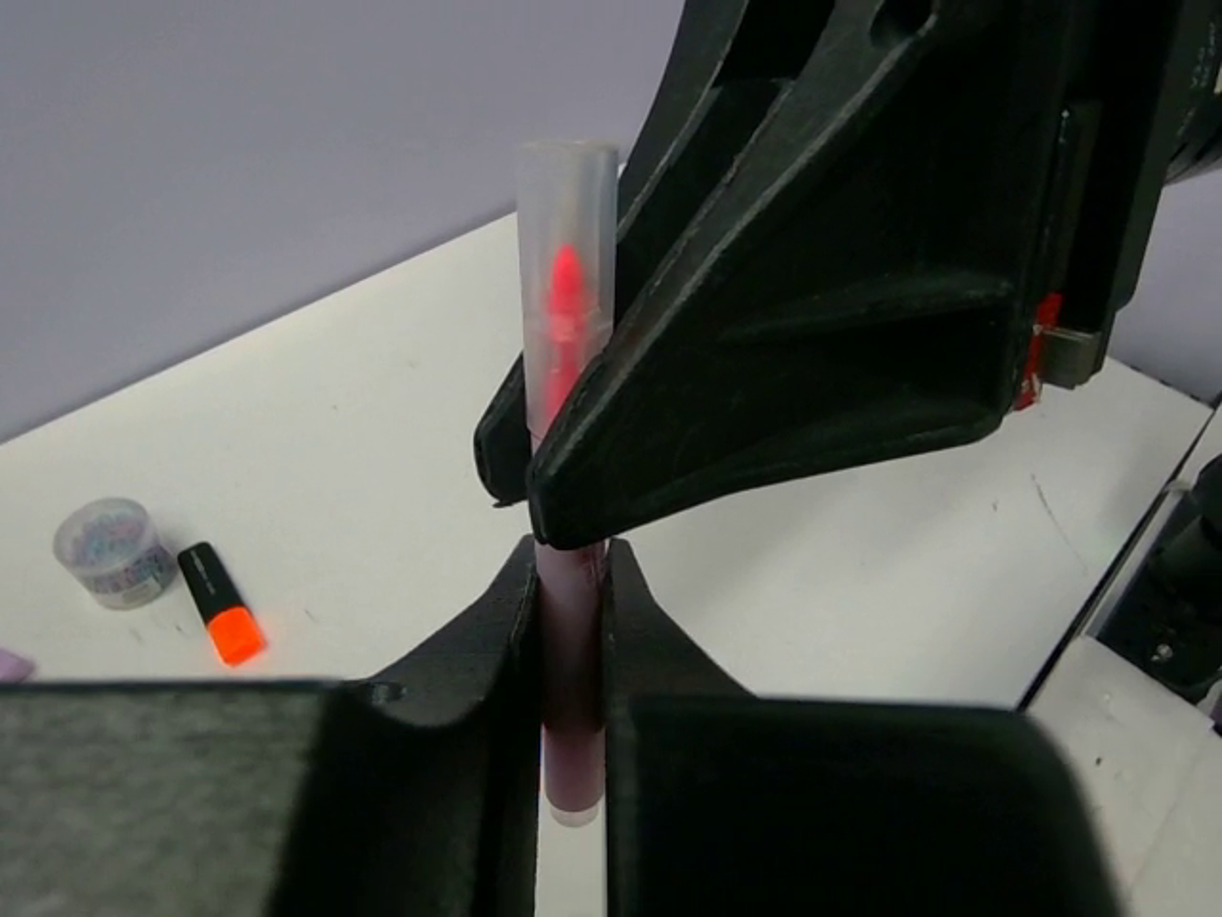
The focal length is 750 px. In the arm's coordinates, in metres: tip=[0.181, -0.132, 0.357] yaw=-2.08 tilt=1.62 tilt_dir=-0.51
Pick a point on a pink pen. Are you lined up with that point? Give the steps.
Pink pen: at (568, 287)
Going straight down, the gripper lands at: (578, 552)
Gap right in the image ≈ -0.002 m
Gap up in the image ≈ -0.009 m (measured in the arm's xy plane; from this camera angle, the point appears above the landing spot)
Image right, in the arm's axes = (cos(yaw), sin(yaw)) = (cos(-2.08), sin(-2.08)) = (-0.487, -0.873)
Image up, in the arm's axes = (-sin(yaw), cos(yaw)) = (0.873, -0.487)
Move = gap right × image right + gap up × image up = -0.002 × (-0.487, -0.873) + (-0.009) × (0.873, -0.487) = (-0.007, 0.006) m
Target = tip + move = (0.181, -0.132) + (-0.007, 0.006) = (0.174, -0.126) m
Length of the move = √((-0.007)² + 0.006²) = 0.009 m
Lined up (within 0.02 m)? 0.009 < 0.02, so yes
